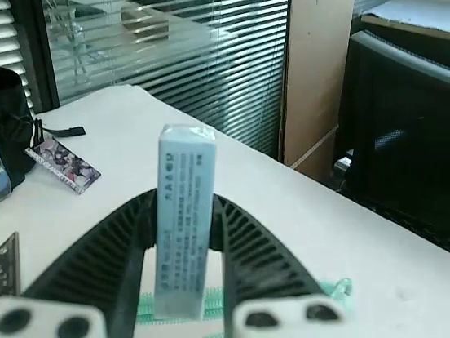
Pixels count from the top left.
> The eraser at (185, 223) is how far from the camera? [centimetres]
12.1 cm
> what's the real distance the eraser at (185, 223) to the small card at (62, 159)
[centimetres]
49.5 cm
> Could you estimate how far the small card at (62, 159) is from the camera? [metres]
0.571 m
